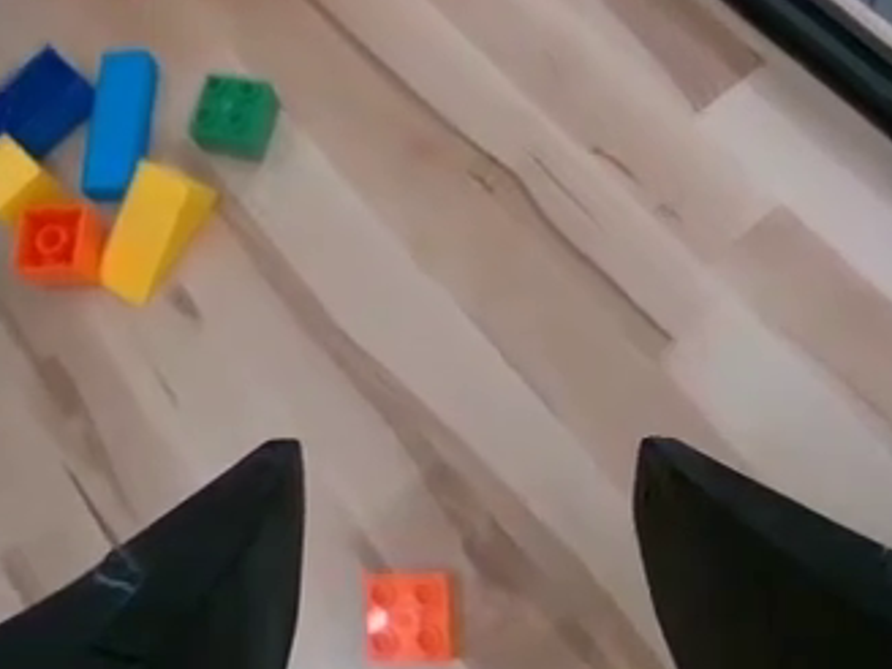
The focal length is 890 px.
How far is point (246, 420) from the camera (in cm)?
37.7
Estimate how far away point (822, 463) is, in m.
0.334
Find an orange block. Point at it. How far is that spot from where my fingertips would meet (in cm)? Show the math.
Where the fingertips would meet: pixel (493, 485), depth ≈ 10.9 cm
Orange block: pixel (406, 621), depth ≈ 32.3 cm
Forward = object depth - fingertip depth = 32.3 - 10.9 = 21.4 cm
Right of the fingertips ≈ -1.1 cm
Down from the fingertips ≈ 8.6 cm
Total distance = √(forward² + right² + down²) = √(21.4² + (-1.1)² + 8.6²) = 23.1 cm
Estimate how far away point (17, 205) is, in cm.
39.9
